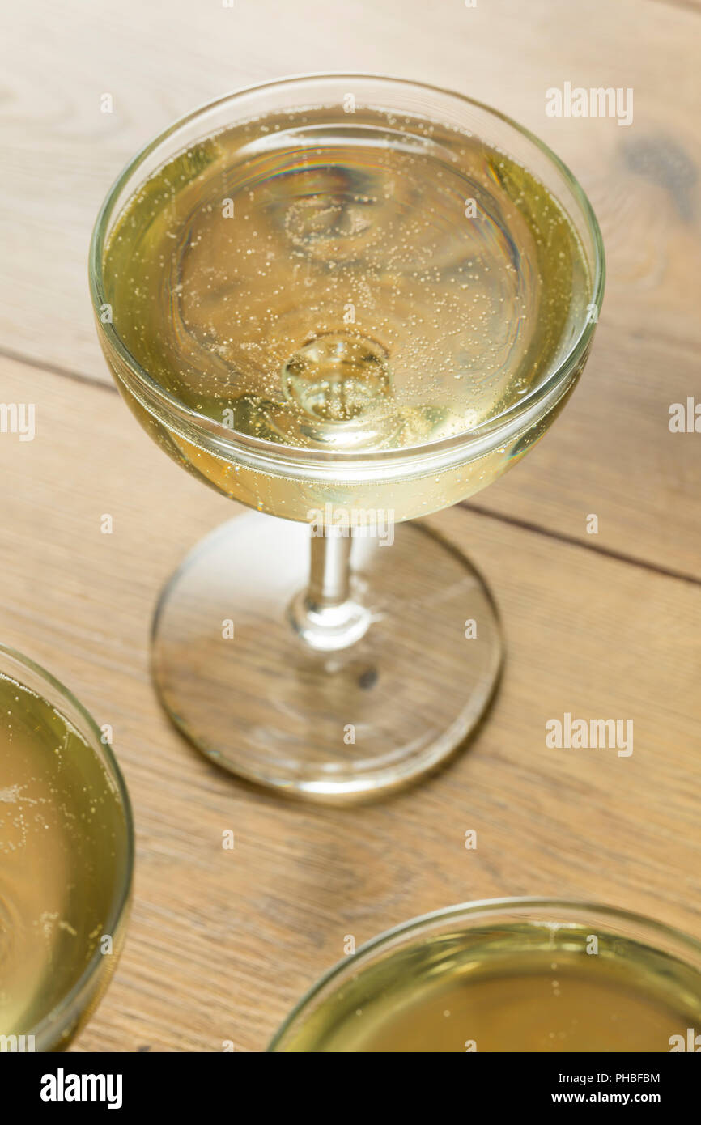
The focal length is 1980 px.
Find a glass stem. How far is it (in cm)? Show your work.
Position in the image: (329, 596)
Edges: (329, 651), (331, 528)
Span in the image = √((331 - 329)² + (651 - 528)²) = 123 px
True span ≈ 2.6 cm
Depth = focal length · true span / span in the image = 1980 · 2.6 / 123 = 41.9 cm
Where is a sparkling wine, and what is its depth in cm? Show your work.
Position in the image: (343, 289)
Edges: (107, 293), (590, 286)
Span in the image = √((590 - 107)² + (293 - 286)²) = 483 px
True span ≈ 8.9 cm
Depth = focal length · true span / span in the image = 1980 · 8.9 / 483 = 36.5 cm
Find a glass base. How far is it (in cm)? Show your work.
Position in the image: (325, 691)
Edges: (155, 651), (499, 671)
Span in the image = √((499 - 155)² + (671 - 651)²) = 345 px
True span ≈ 7.0 cm
Depth = focal length · true span / span in the image = 1980 · 7.0 / 345 = 40.2 cm
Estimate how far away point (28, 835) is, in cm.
31.3
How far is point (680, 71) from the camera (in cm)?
46.6
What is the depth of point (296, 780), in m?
0.380
